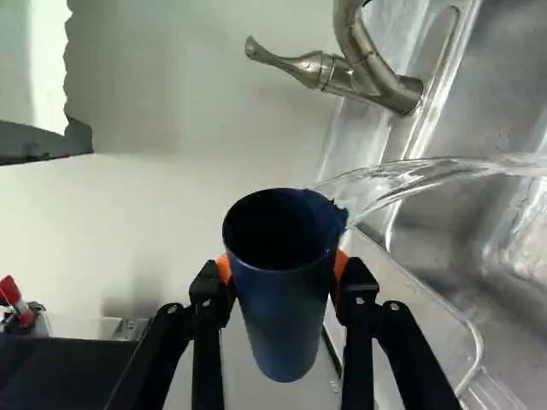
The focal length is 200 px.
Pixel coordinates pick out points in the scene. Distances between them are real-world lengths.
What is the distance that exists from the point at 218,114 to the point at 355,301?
0.390 metres

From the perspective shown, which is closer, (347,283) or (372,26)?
(347,283)

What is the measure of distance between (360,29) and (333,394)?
0.509 metres

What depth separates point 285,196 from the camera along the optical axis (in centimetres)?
13.8

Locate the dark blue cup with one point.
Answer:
[286,320]

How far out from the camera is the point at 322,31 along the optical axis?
366 mm

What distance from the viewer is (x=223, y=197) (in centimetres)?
44.2

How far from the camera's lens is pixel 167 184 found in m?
0.413

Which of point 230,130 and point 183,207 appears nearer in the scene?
point 230,130

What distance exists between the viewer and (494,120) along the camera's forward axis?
11.82 inches

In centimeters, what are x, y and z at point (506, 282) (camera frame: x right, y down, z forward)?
(34.1, 10.6, 30.4)

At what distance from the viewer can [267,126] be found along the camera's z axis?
0.408 meters

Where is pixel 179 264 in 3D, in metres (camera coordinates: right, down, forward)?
(-0.244, 0.121, 0.483)

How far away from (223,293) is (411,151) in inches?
13.57

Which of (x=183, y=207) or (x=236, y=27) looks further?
(x=183, y=207)

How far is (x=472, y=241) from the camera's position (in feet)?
1.157

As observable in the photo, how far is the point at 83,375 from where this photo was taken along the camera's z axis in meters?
0.325

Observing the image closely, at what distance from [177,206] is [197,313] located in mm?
367
